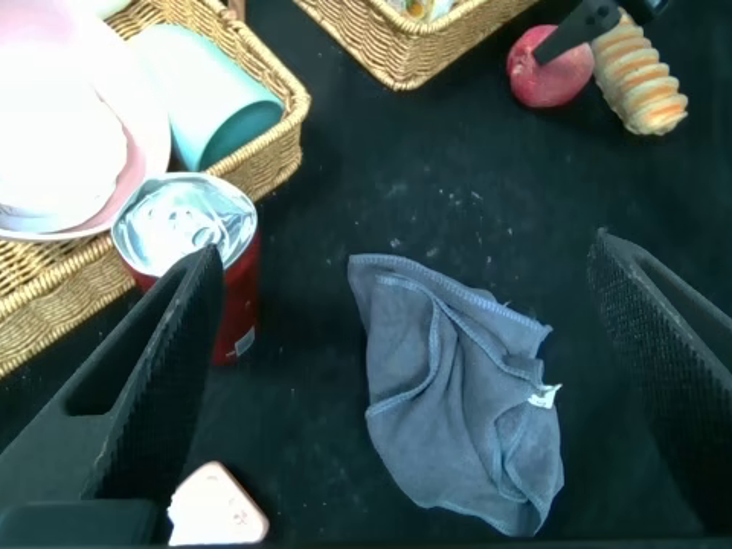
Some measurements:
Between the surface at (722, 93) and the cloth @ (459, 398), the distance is 467 millimeters.
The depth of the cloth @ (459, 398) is 315 millimeters.
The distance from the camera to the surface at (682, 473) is 88 millimeters.
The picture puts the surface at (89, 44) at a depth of 299 millimeters.
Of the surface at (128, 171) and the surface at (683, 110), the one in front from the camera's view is the surface at (128, 171).
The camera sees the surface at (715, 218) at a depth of 455 millimeters.
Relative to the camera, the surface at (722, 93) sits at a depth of 520 millimeters.
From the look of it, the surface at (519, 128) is 451 millimeters from the camera.
